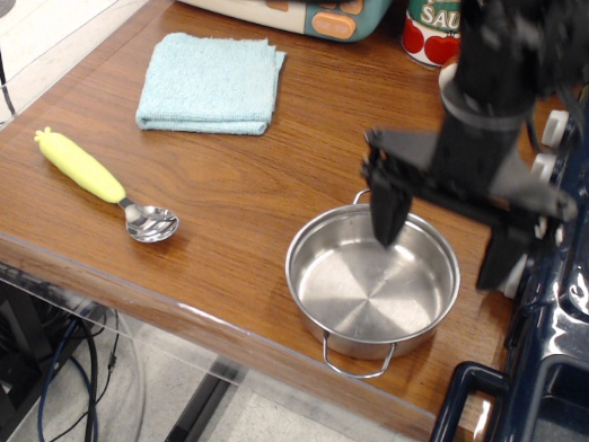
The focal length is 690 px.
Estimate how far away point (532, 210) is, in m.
0.31
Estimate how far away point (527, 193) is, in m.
0.32
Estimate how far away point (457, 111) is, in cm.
28.5
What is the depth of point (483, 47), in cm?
26.9
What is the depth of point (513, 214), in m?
0.33
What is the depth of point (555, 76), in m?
0.27
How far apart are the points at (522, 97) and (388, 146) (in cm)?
7.3
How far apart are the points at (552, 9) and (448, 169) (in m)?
0.10
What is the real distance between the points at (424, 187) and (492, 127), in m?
0.07
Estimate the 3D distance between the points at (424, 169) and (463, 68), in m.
0.06
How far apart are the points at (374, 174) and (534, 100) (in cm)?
9.2
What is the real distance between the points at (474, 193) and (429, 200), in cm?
3.2
